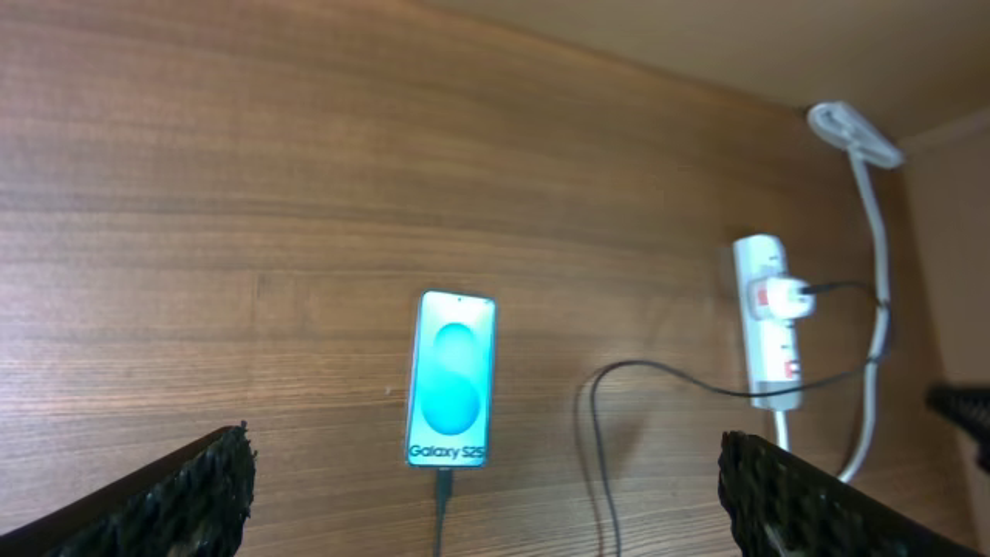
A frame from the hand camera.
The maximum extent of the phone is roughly 146 mm.
